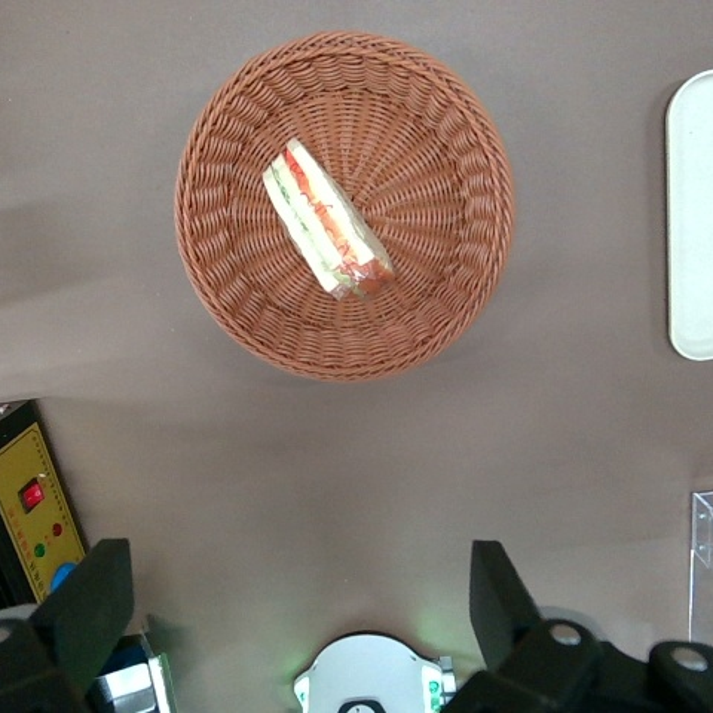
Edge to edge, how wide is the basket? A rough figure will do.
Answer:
29 cm.
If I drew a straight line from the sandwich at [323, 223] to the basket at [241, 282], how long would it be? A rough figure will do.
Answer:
13 cm.
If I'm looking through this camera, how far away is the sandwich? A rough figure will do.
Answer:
45 cm.
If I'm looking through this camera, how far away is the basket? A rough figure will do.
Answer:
55 cm.
